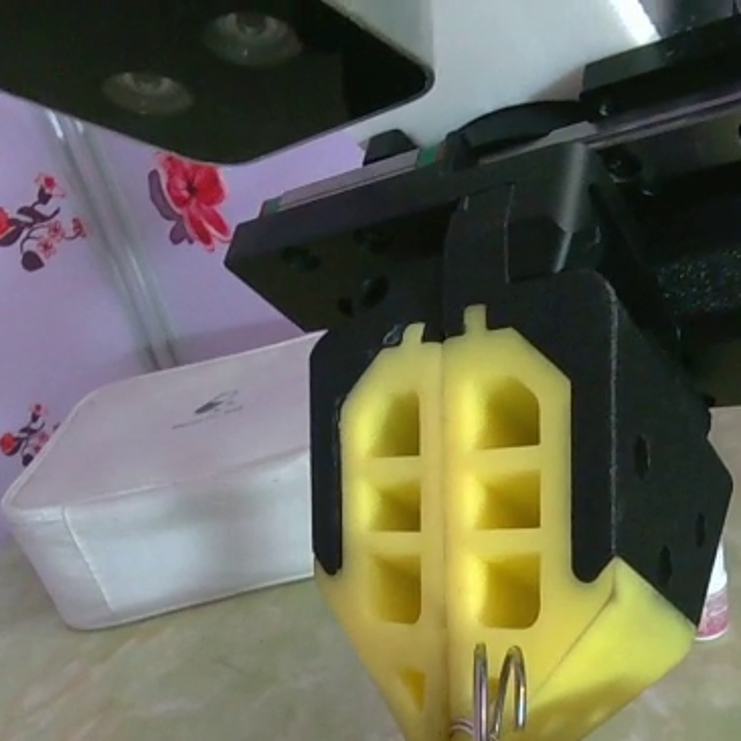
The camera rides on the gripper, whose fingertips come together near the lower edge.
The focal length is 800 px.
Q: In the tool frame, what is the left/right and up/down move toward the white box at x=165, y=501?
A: left by 19.5 cm, down by 17.0 cm
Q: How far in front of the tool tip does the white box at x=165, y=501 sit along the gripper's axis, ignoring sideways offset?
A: 34.3 cm
